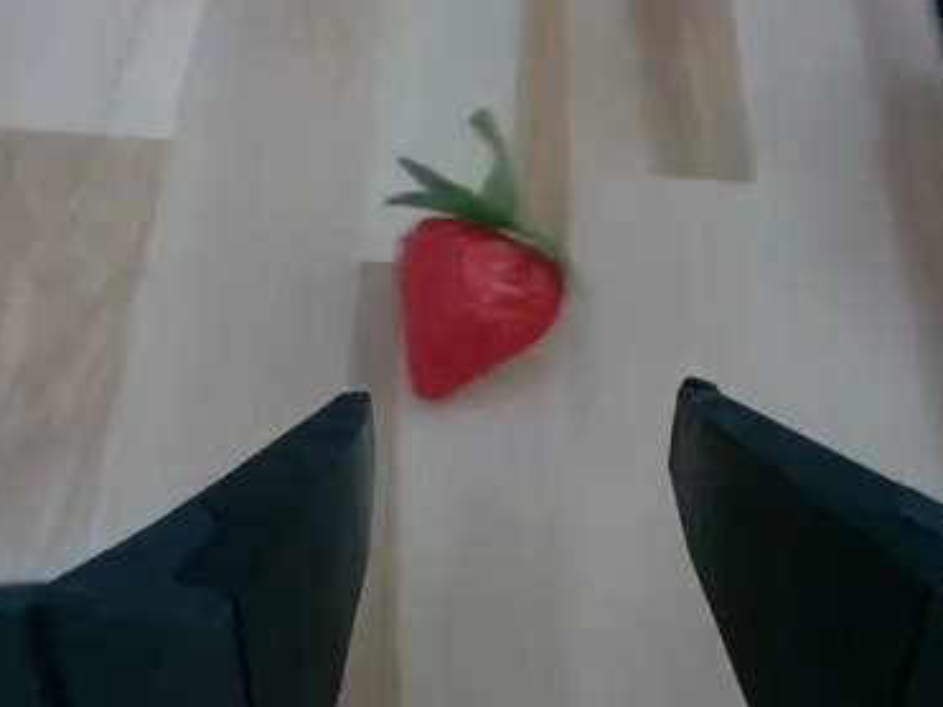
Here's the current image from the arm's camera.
What do the fingertips have to move, sideways, up/down and forward/back, to reach the red toy strawberry? Answer in a sentence.
You'd move 0.003m left, 0.009m up and 0.039m forward.
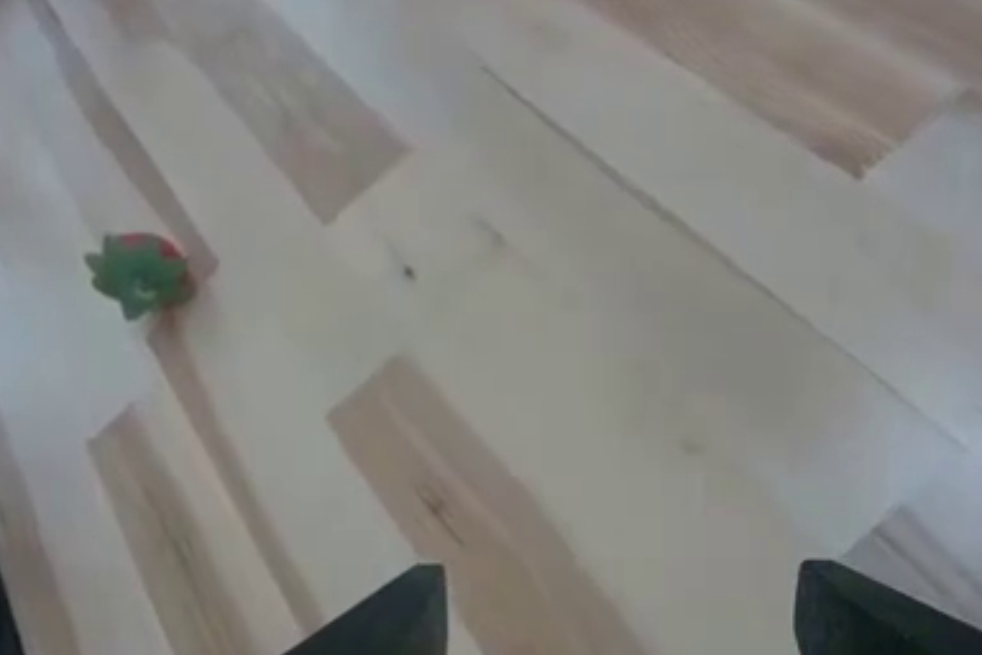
What do the fingertips have to move, sideways, up/down and forward/back, to reach the strawberry? Answer in a sentence.
You'd move 0.170m left, 0.008m up and 0.234m forward.
